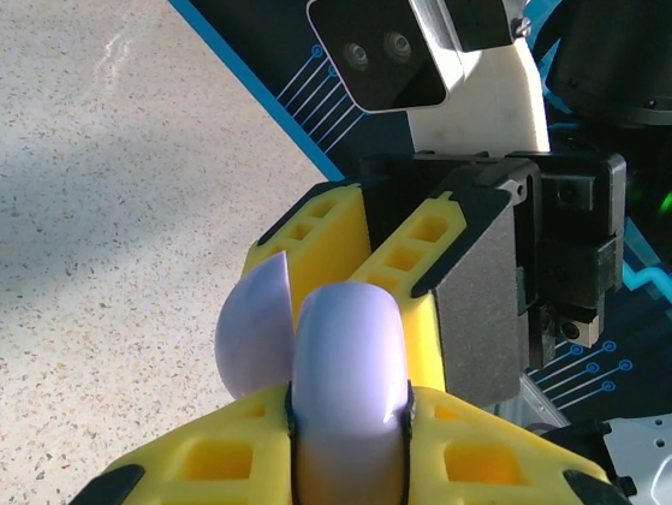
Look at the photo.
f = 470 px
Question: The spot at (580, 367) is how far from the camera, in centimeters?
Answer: 68.2 cm.

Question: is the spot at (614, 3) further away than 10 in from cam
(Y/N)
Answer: N

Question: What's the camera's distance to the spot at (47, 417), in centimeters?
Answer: It's about 26.1 cm away.

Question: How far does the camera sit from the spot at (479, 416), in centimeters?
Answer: The spot at (479, 416) sits about 7.8 cm away.

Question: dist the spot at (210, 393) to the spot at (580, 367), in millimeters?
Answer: I get 570 mm.

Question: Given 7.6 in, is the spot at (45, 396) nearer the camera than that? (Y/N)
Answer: N

